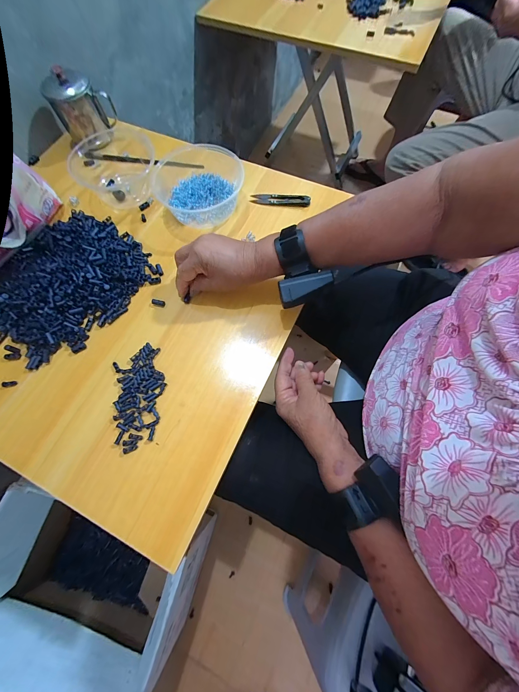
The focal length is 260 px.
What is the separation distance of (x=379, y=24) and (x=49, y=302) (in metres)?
0.975

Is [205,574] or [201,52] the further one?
[201,52]

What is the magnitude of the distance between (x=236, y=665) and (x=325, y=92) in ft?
5.953

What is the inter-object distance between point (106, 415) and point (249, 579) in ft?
2.087

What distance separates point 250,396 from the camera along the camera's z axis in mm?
346

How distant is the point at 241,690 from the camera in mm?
595

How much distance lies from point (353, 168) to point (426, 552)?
130.1 centimetres

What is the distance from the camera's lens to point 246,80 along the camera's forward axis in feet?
3.085

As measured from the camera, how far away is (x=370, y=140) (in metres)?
1.242

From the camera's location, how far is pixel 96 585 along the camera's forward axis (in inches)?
27.22

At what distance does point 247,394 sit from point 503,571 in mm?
261

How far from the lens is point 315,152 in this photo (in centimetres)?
114.3

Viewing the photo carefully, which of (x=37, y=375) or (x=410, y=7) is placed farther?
(x=410, y=7)

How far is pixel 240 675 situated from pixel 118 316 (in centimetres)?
86.5

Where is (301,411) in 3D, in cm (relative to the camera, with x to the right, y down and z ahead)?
(5.1, 8.0, 31.5)

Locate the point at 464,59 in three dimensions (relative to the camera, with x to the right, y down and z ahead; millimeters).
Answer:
(581, -811, 731)

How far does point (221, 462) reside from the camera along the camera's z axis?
0.311 m

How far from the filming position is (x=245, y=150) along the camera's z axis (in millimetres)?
1071

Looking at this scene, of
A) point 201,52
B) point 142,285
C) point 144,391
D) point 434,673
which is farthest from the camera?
point 201,52

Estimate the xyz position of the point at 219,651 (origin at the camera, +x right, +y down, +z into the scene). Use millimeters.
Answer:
(-95, 736, 623)

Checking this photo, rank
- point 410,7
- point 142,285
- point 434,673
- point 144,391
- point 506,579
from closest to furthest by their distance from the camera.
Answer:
1. point 506,579
2. point 434,673
3. point 144,391
4. point 142,285
5. point 410,7

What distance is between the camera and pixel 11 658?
1.516ft

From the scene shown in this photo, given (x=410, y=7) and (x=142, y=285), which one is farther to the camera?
(x=410, y=7)
